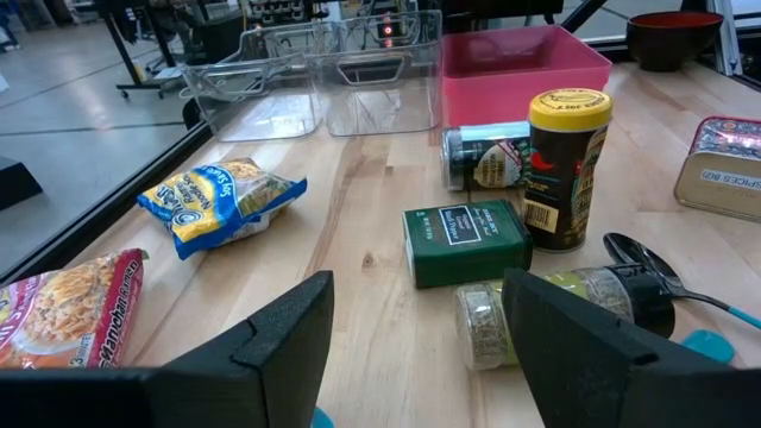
Input: Which would survive longer if the image were gradually cropped from the left: the packet at (215, 203) or the herb shaker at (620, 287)?
Output: the herb shaker
Input: If a curtain were drawn across the photo starting from the left edge, would the herb shaker be hidden before the centre is?
Output: no
Input: To widen the gap between the yellow-lidded jar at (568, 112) and the packet at (215, 203), which way in the picture should the yellow-lidded jar be slid, left or right?
Output: right
Input: Suppose a radar at the camera lens pinged once. Would the echo off the packet at (215, 203) arrive after the echo off the yellow-lidded jar?
Output: yes
Input: To grab the yellow-lidded jar, should the gripper move toward the left or right side of the image?
Output: right
Input: With scissors working down from the picture's top, which of the packet at (215, 203) or the herb shaker do they reach first?
Output: the packet
